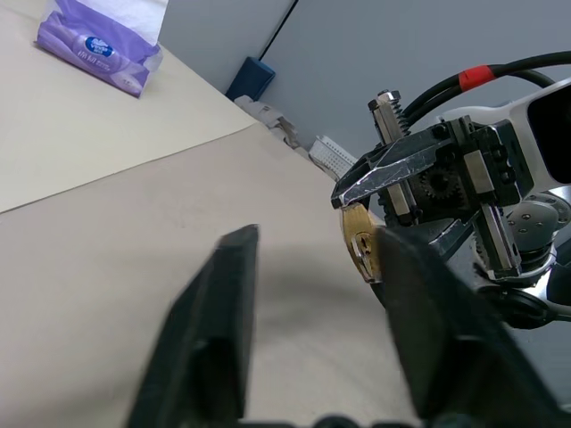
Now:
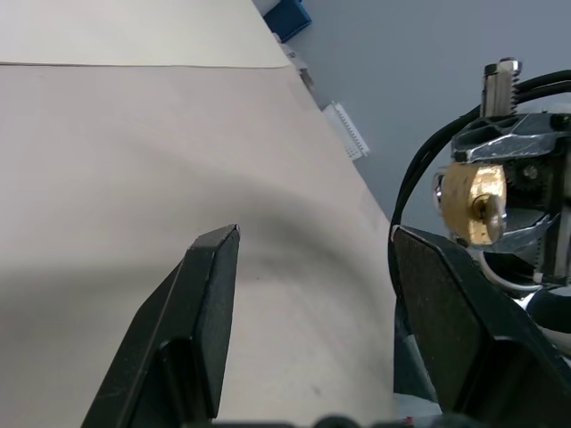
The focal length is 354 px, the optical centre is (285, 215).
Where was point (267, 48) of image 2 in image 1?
[228, 116]
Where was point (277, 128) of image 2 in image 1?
[258, 187]
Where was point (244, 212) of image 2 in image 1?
hidden
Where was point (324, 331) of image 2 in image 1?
[355, 375]
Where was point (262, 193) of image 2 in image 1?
hidden
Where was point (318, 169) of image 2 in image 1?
[312, 211]
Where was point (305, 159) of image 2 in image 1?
[295, 206]
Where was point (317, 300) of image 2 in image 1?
[339, 345]
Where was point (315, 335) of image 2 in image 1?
[346, 383]
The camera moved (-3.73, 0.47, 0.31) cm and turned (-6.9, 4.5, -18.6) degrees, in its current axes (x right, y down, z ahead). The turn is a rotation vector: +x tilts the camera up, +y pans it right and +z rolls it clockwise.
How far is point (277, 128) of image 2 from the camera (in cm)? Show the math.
Match in image 1: (258, 187)
Lens distortion: small
Corrected for the turn = (258, 187) rotated by (6.9, -4.5, 18.6) degrees = (247, 132)
Shift in x = 247 - 277 = -30 px
Pixels from centre = 247 - 285 = -38 px
Depth = (focal length * move right - pixels from centre * move ahead) / shift = (354 * (-3.73) - (-38) * 0.31) / (-30) = (-1320.42 - (-11.78)) / (-30) = -1308.64 / (-30) = 43.6 cm
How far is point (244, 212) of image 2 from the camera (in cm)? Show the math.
Match in image 1: hidden, so can't triangulate
Depth ~ 28.2 cm
